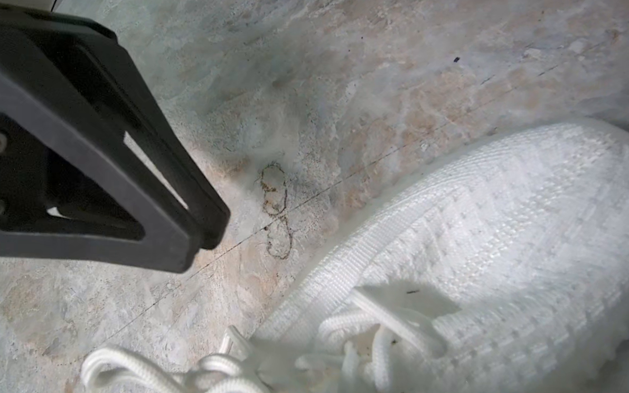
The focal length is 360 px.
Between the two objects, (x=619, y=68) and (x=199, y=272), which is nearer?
(x=619, y=68)

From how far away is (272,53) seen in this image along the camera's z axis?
0.259 metres

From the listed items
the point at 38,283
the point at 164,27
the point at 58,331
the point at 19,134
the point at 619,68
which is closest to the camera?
the point at 19,134

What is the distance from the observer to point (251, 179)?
0.726 ft

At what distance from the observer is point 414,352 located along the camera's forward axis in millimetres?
111

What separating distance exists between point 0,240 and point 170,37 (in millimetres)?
268

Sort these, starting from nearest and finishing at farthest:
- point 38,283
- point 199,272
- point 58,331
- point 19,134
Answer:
1. point 19,134
2. point 199,272
3. point 58,331
4. point 38,283

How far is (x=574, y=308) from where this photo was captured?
0.366ft

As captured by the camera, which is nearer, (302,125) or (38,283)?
(302,125)

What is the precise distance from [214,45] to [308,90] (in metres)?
0.110

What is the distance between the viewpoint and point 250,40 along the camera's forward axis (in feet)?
0.898

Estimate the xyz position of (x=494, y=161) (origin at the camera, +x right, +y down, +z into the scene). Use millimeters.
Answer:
(62, -11, 140)

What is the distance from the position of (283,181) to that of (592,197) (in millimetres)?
136

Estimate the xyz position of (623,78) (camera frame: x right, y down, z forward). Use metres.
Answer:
(0.123, -0.043, 0.169)

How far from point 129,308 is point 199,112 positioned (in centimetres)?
14.2

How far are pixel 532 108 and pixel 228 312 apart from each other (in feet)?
0.563

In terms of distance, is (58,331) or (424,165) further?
(58,331)

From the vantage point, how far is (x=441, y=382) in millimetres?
109

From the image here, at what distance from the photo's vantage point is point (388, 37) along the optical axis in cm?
22.4

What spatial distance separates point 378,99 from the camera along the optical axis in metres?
0.210

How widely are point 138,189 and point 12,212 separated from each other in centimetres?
4.7

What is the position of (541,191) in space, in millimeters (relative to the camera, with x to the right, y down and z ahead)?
(74, -1, 132)

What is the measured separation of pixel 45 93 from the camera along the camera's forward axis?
0.303ft
